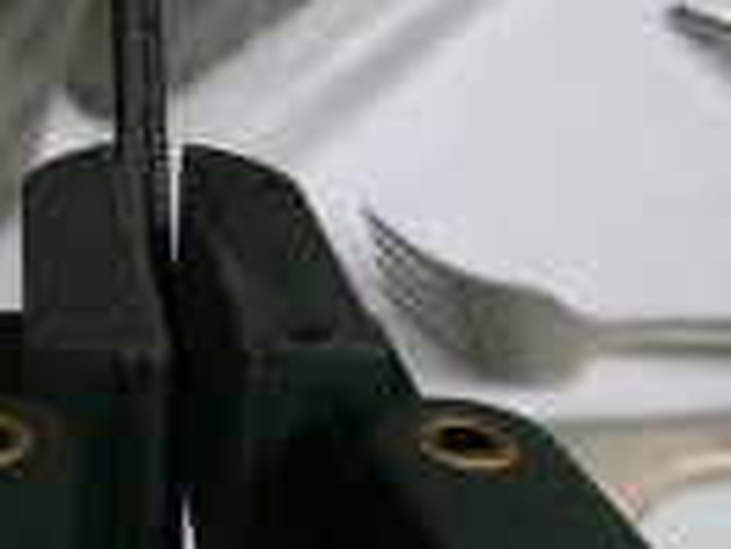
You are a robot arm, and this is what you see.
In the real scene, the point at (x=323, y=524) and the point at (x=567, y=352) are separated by 18.6 centimeters, point to point.
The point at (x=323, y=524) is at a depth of 8.2 centimeters.
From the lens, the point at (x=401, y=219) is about 26.8 centimeters away.
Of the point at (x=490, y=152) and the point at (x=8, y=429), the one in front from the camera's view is the point at (x=8, y=429).
